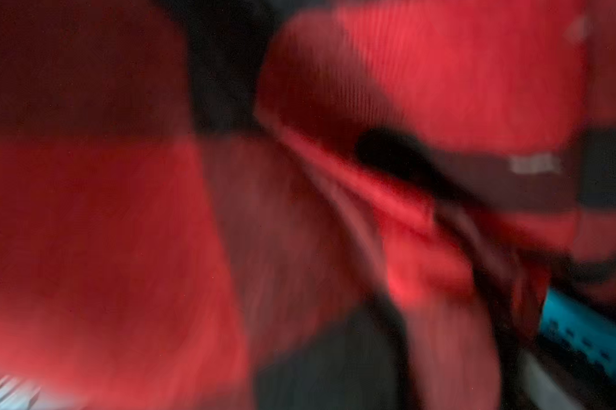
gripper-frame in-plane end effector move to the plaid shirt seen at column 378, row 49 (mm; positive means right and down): (6, -82)
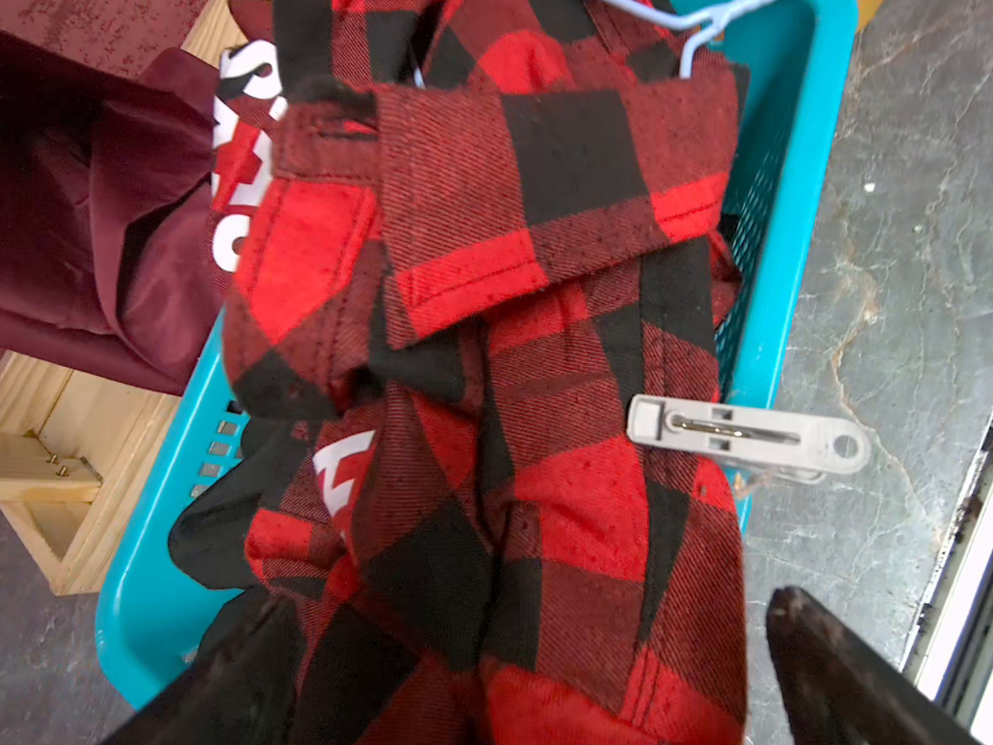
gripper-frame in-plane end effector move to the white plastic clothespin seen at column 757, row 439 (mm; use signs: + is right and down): (56, -12)
